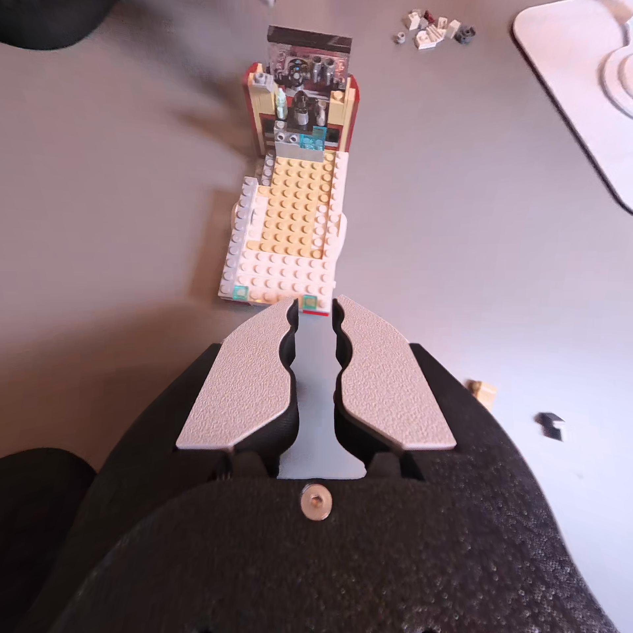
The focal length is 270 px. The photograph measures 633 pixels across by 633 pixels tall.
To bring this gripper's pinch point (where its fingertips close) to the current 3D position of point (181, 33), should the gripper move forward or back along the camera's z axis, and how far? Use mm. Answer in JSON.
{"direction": "forward", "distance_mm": 82}

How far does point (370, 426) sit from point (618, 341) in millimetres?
224

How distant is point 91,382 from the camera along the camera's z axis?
0.162 meters

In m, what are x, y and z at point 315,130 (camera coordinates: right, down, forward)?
(0.000, -0.113, 0.161)

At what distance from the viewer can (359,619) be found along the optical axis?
0.123 feet

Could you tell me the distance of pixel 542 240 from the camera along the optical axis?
19.6 cm

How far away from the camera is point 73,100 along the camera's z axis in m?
0.207

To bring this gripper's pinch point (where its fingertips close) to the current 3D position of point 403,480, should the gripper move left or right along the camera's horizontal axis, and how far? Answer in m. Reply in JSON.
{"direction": "right", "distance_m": 0.018}

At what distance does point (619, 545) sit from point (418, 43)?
38.9 cm

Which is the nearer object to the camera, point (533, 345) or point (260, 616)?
point (260, 616)

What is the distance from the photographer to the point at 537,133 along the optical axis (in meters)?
0.219

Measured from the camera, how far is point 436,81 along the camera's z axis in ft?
0.742

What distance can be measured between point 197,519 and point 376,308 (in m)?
0.152

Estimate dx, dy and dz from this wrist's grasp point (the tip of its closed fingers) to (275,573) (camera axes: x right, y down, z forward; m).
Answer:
(-0.006, 0.048, -0.103)

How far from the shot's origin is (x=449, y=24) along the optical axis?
23.2 cm

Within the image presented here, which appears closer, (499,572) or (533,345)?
(499,572)

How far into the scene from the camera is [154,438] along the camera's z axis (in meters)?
0.064

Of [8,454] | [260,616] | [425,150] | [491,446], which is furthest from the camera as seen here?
[425,150]

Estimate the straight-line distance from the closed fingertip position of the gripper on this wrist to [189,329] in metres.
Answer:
0.088

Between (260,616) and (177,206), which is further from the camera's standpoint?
(177,206)

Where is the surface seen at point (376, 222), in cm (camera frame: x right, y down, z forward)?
(4.4, -6.9, 19.4)

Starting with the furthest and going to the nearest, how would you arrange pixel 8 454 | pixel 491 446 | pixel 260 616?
pixel 8 454 → pixel 491 446 → pixel 260 616

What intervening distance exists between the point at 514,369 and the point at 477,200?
4.98 inches

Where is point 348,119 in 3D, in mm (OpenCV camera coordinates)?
(19, -117, 157)

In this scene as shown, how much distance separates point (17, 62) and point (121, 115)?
10.1 centimetres

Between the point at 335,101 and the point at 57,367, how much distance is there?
0.748 ft

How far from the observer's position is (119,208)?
0.189 m
